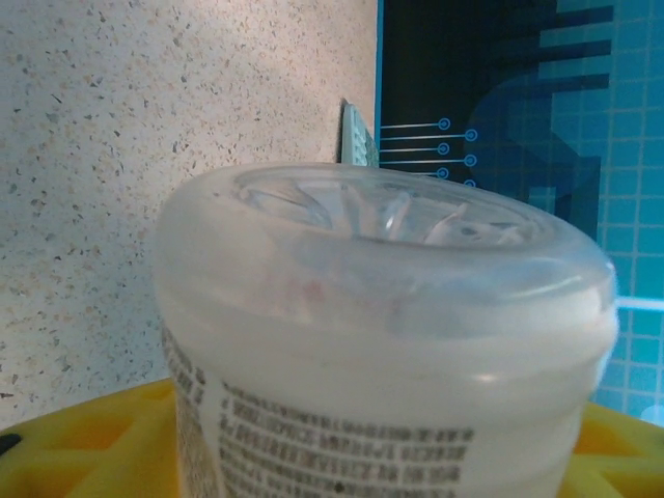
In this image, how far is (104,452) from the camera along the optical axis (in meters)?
0.06

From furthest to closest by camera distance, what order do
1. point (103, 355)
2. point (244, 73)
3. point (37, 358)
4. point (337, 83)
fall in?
point (337, 83) → point (244, 73) → point (103, 355) → point (37, 358)

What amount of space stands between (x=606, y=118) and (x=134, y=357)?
0.61 m

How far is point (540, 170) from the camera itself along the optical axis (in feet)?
1.83

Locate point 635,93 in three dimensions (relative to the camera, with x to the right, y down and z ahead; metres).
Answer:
(0.393, -0.200, 0.517)

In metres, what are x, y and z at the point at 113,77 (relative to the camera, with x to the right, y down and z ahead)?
(-0.091, -0.071, 0.167)

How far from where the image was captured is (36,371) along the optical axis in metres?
0.14

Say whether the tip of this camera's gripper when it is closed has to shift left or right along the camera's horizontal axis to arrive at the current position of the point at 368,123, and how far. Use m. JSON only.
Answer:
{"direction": "right", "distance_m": 0.048}

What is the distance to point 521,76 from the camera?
22.10 inches

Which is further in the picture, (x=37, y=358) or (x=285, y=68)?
(x=285, y=68)

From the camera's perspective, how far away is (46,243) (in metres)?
0.14

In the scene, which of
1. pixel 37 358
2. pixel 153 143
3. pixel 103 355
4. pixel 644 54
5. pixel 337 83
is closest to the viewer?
pixel 37 358

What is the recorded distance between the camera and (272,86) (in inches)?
11.54

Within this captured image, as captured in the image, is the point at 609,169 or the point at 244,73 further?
the point at 609,169

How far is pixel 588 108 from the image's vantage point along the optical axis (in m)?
0.54

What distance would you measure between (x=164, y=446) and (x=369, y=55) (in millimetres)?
548

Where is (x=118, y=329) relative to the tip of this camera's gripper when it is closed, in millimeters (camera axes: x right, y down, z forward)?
(-94, 1, 82)

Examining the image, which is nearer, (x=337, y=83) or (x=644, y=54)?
(x=337, y=83)

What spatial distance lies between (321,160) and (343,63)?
5.10 inches

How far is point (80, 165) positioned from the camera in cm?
15.5

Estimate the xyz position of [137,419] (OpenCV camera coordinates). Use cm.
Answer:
(-3.4, 3.0, 6.9)

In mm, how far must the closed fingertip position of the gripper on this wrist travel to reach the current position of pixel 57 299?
118

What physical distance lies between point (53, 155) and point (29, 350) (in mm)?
70

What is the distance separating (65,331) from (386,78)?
1.937 feet

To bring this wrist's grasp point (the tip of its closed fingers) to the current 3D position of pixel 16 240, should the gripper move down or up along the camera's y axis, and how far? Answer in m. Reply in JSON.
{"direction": "up", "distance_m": 0.037}

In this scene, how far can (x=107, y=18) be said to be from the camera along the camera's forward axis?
16.3 centimetres

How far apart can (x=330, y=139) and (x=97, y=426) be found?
1.199 feet
